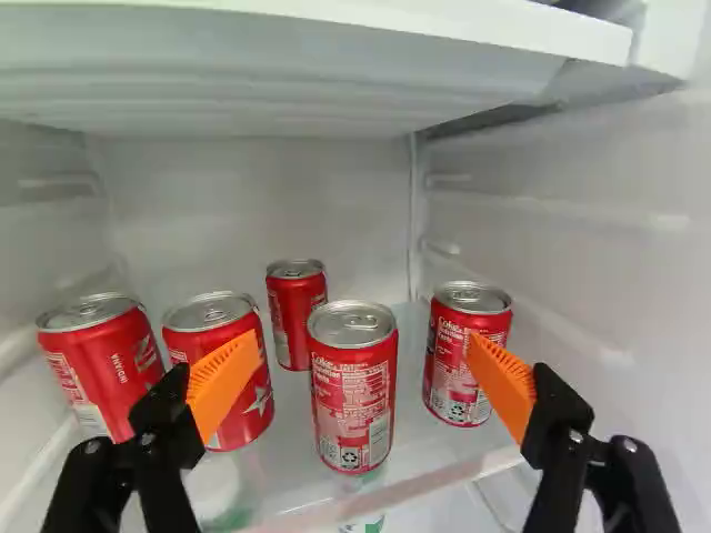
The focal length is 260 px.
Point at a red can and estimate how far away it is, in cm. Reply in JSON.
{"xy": [351, 332], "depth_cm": 15.1}
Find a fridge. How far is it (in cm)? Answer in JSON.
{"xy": [514, 144], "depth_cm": 22.5}
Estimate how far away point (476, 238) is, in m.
0.285
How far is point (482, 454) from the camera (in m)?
0.191
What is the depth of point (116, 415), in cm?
17.3
